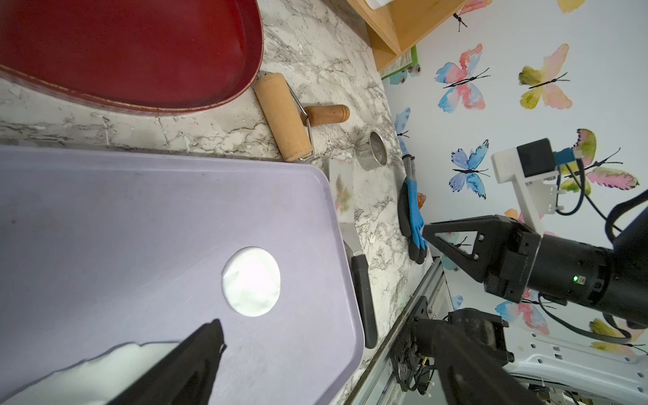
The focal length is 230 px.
You're looking through the wrist camera. How would you move to aim straight at the wooden roller located at column 271, row 87?
Left: 6.6 cm and up: 8.4 cm

Gripper needs to go left or right to reach the dough located at column 250, row 273?
Left

What depth does the camera see the dough located at column 250, row 273 at?
23.1 cm

What distance along the pointing axis separates the jaws from the wooden roller located at column 271, row 87?
23.8 cm

